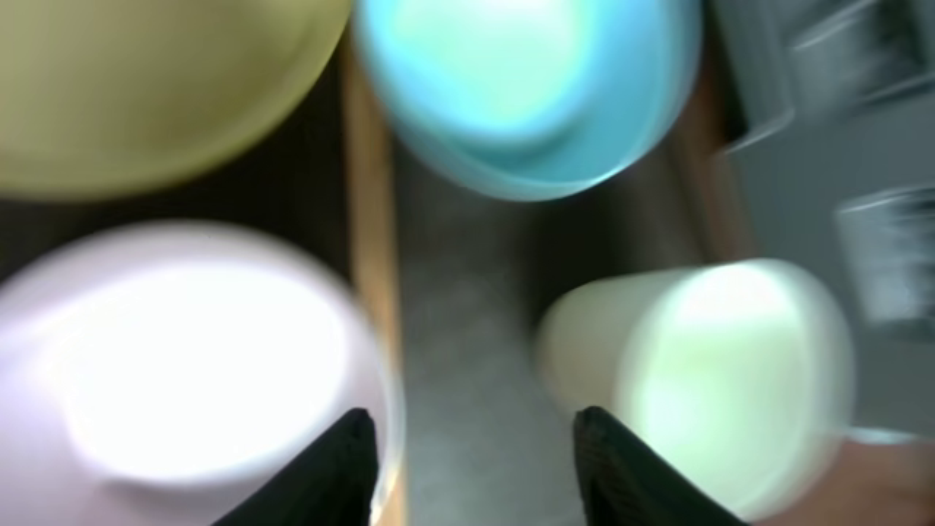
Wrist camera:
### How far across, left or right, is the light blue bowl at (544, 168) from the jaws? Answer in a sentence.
To line the gripper up with the light blue bowl at (544, 168), it needs to move 0.030 meters to the right.

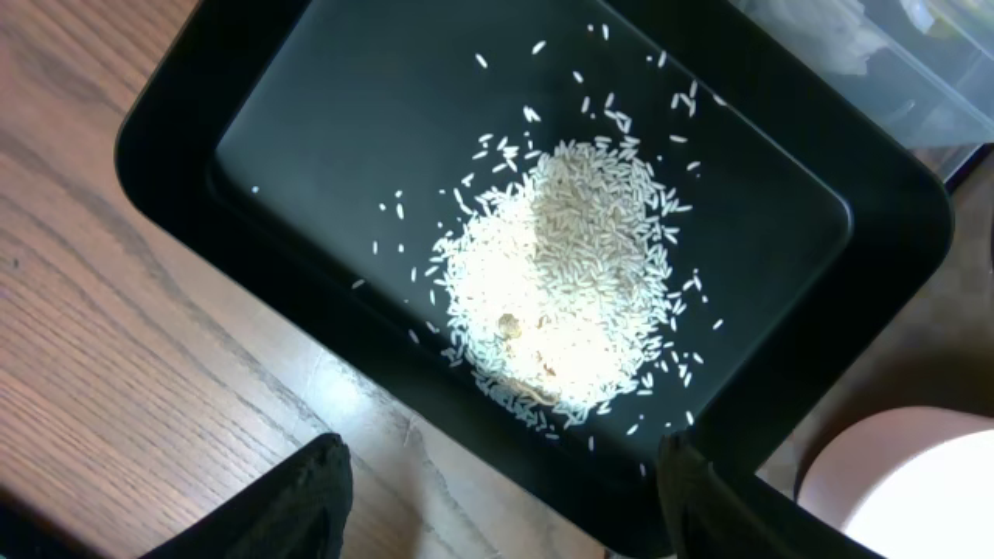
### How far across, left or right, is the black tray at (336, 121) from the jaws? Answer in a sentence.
To line the gripper up with the black tray at (336, 121), it needs to move 0.071 meters to the left.

